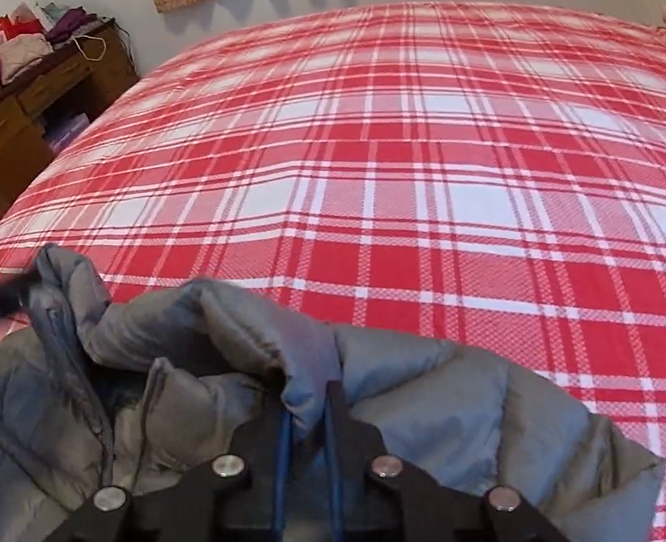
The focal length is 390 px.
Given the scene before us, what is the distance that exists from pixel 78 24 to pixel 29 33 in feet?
0.945

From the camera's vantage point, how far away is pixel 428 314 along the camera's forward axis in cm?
21.3

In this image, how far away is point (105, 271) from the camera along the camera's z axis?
0.990 ft

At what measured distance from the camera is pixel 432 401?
147 millimetres

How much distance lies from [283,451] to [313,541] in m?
0.065

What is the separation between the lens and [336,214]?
284 millimetres

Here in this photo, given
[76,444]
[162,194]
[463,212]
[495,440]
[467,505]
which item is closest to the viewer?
[467,505]

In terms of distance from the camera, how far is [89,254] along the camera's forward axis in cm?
32.5

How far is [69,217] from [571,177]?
0.528 meters

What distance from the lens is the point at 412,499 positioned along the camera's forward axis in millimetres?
64

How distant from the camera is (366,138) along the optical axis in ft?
1.144

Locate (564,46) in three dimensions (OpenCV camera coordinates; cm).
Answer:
(39.4, -37.8, 47.8)

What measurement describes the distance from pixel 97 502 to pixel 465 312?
19.7 centimetres

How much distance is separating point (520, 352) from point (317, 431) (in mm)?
129

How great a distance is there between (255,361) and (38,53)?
2028 mm

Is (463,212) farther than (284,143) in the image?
No

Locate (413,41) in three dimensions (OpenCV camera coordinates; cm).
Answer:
(13.9, -37.9, 54.7)

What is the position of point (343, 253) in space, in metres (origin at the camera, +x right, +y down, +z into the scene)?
(0.007, -0.011, 0.257)

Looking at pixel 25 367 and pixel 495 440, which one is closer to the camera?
pixel 495 440

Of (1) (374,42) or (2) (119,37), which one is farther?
(2) (119,37)

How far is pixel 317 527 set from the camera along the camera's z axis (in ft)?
0.391

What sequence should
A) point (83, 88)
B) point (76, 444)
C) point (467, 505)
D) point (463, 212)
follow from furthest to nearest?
point (83, 88), point (463, 212), point (76, 444), point (467, 505)

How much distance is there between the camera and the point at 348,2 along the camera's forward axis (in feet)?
4.901
